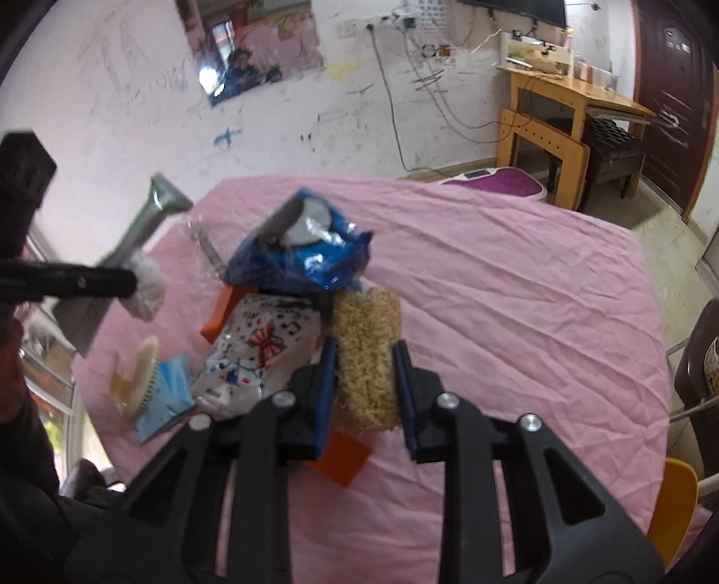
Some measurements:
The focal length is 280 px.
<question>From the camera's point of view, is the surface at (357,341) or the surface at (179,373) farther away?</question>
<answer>The surface at (179,373)</answer>
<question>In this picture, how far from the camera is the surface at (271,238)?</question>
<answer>13.6 centimetres</answer>
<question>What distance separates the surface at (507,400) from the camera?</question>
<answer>13.0 centimetres</answer>
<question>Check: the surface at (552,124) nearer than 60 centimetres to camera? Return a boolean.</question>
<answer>False</answer>
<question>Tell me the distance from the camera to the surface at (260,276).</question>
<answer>14.8 centimetres</answer>
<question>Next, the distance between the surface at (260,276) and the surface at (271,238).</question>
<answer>2.5 centimetres</answer>
